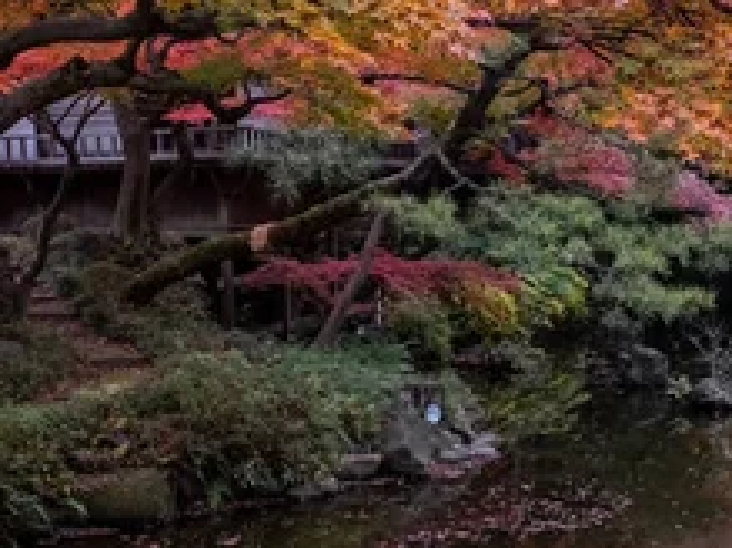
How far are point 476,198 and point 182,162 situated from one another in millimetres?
3330

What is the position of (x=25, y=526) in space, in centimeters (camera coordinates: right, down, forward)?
(-227, 168, 811)

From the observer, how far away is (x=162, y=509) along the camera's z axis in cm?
866

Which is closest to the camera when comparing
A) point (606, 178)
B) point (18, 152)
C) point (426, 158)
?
point (426, 158)

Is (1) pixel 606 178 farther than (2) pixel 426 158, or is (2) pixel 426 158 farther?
(1) pixel 606 178

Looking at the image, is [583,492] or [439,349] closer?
[583,492]

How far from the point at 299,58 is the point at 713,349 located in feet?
30.2

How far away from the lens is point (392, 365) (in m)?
11.3

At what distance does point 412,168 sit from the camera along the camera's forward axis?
10.5 m

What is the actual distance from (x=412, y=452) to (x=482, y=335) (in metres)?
4.00

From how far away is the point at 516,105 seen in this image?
34.7 feet

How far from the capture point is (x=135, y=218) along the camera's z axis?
13659 millimetres

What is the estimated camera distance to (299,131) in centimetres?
1234

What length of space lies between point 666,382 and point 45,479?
8.36 m

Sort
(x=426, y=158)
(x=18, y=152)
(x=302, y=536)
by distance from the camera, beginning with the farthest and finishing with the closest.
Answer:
1. (x=18, y=152)
2. (x=426, y=158)
3. (x=302, y=536)

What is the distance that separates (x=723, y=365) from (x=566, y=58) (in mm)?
7512

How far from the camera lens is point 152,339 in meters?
11.6

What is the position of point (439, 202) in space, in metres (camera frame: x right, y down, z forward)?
(0.71, -0.69, 11.66)

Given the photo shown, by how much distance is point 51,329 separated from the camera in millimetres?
11486

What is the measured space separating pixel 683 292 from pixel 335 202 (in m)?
4.26

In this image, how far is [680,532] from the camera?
8.69 meters

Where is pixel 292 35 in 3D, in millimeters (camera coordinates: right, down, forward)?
(-378, -1231, 6212)
